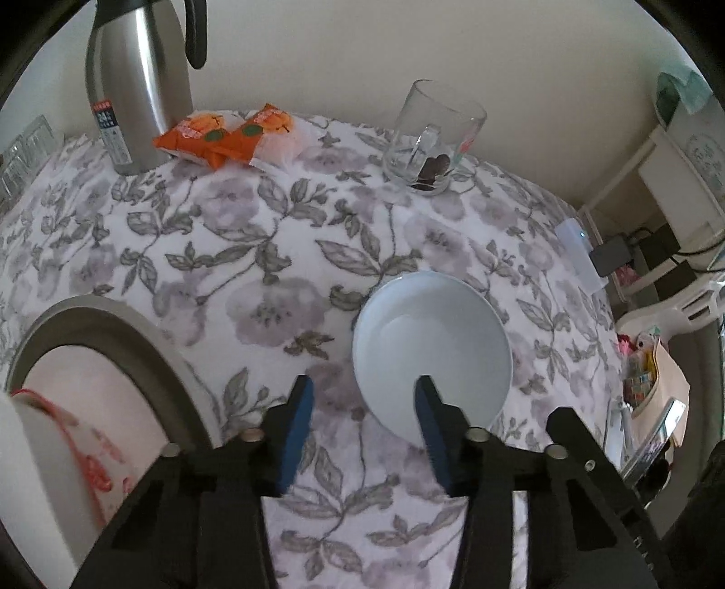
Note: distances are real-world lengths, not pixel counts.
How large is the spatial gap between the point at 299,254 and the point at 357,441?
15.4 centimetres

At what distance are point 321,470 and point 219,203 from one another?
24.5 cm

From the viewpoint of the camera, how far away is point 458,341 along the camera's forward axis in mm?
202

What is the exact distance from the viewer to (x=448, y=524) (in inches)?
6.58

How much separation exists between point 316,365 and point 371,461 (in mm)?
80

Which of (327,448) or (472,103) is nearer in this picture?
(327,448)

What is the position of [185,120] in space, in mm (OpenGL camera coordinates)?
(-198, 215, -209)

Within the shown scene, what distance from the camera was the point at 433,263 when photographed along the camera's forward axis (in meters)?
0.25

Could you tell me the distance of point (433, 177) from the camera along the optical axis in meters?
0.27

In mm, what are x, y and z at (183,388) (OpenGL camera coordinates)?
(-92, -40, -119)

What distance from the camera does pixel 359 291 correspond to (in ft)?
0.74

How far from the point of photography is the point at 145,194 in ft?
0.70

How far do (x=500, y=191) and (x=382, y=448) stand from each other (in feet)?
1.18

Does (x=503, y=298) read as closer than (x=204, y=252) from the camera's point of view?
No

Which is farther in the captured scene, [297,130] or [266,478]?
[297,130]

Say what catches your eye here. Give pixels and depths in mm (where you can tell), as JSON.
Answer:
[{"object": "floral cloth", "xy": [254, 254], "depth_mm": 218}, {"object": "orange snack packet", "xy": [224, 132], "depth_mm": 224}, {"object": "large grey-rimmed plate", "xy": [91, 326]}]

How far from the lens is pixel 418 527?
0.16m

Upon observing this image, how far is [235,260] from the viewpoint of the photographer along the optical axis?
0.695 ft
